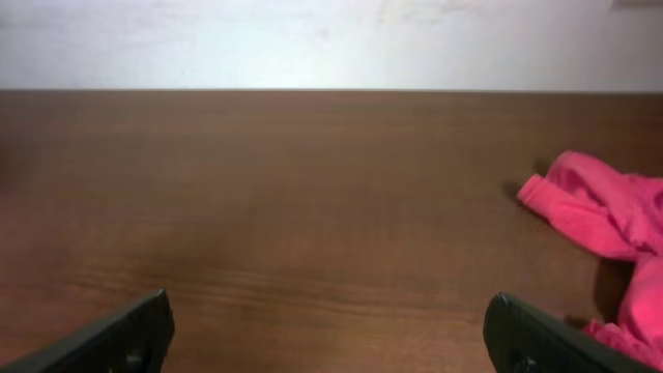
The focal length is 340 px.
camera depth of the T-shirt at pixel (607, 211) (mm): 341
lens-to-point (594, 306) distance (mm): 288
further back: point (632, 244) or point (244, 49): point (244, 49)
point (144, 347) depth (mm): 81
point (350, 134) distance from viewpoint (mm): 503
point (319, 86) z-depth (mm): 608
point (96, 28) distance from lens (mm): 577
